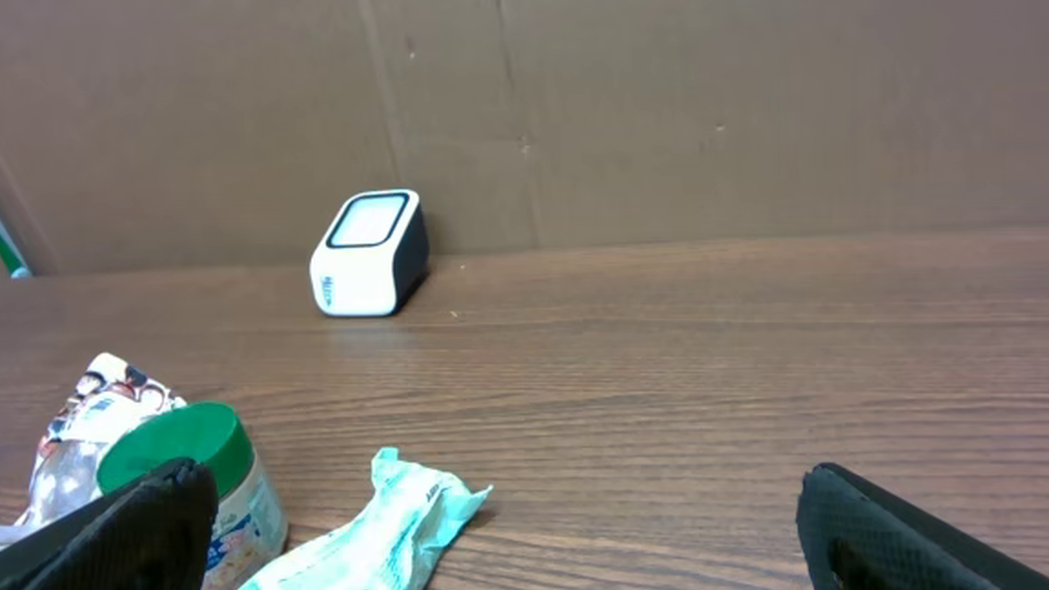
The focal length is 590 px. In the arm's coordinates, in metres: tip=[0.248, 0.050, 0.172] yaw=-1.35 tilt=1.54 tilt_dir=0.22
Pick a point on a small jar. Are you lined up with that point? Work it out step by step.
Small jar: pixel (199, 432)
Spot straight below the gripper: below the image
Error right in the image ≈ -0.182 m
Error up in the image ≈ 0.163 m
Image right, in the arm's axes = (cos(yaw), sin(yaw)) = (cos(-1.35), sin(-1.35)) = (0.219, -0.976)
Image up, in the arm's axes = (-sin(yaw), cos(yaw)) = (0.976, 0.219)
Move = error right × image right + error up × image up = -0.182 × (0.219, -0.976) + 0.163 × (0.976, 0.219) = (0.119, 0.213) m
Goal = tip + move = (0.248, 0.050) + (0.119, 0.213) = (0.367, 0.263) m
Distance to move = √(0.119² + 0.213²) = 0.244 m
Lined up (within 0.02 m)? 0.244 ≥ 0.02, so no
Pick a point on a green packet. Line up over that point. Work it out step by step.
Green packet: pixel (365, 565)
Spot straight below the gripper: below the image
Error right in the image ≈ -0.099 m
Error up in the image ≈ 0.117 m
Image right, in the arm's axes = (cos(yaw), sin(yaw)) = (cos(-1.35), sin(-1.35)) = (0.219, -0.976)
Image up, in the arm's axes = (-sin(yaw), cos(yaw)) = (0.976, 0.219)
Move = error right × image right + error up × image up = -0.099 × (0.219, -0.976) + 0.117 × (0.976, 0.219) = (0.093, 0.122) m
Goal = tip + move = (0.248, 0.050) + (0.093, 0.122) = (0.341, 0.172) m
Distance to move = √(0.093² + 0.122²) = 0.153 m
Lined up already (within 0.02 m)? 0.153 ≥ 0.02, so no
